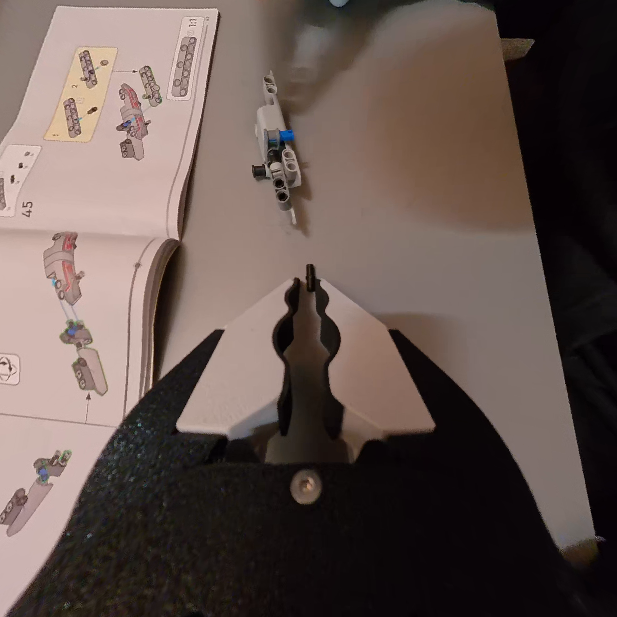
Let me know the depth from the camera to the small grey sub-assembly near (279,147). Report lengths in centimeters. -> 15.0 centimeters.
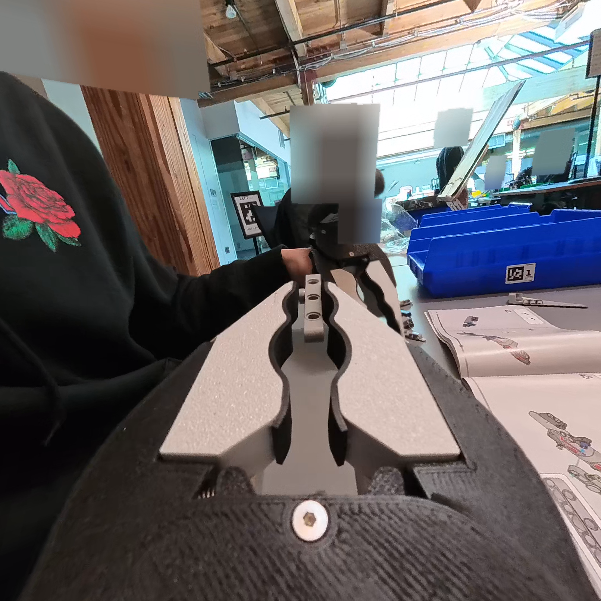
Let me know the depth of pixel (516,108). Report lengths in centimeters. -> 501.0 centimeters.
